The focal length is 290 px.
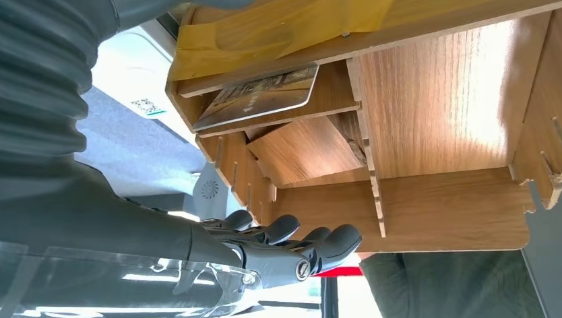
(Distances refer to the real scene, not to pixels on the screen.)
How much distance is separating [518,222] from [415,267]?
0.591 metres

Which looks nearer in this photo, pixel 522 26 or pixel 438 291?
pixel 522 26

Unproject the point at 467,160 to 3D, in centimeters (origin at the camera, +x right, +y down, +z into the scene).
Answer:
(13.3, 0.1, 20.5)

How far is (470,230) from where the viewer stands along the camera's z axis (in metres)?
0.193

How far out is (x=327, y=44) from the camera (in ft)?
0.421

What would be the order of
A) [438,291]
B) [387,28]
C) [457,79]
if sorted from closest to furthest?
[387,28] → [457,79] → [438,291]

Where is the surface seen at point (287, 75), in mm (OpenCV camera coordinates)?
(3, -38, 132)

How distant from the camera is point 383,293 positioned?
71.3 centimetres

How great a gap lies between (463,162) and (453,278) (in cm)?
60.2

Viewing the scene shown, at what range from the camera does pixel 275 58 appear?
13.8 cm

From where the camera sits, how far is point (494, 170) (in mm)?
203

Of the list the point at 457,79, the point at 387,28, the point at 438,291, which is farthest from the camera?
the point at 438,291

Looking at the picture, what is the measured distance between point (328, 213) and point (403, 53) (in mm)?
136

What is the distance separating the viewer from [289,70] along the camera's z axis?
13.3 cm

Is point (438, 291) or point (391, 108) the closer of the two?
point (391, 108)

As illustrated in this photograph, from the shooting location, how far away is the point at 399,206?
219mm

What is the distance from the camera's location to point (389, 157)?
215 millimetres

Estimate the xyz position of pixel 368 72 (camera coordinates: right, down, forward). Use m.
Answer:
(0.053, -0.052, 0.174)

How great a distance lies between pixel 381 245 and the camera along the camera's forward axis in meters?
0.214

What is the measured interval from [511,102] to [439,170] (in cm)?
6.5

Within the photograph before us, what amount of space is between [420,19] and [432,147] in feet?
0.367

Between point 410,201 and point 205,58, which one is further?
point 410,201

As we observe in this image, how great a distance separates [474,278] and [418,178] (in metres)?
0.603
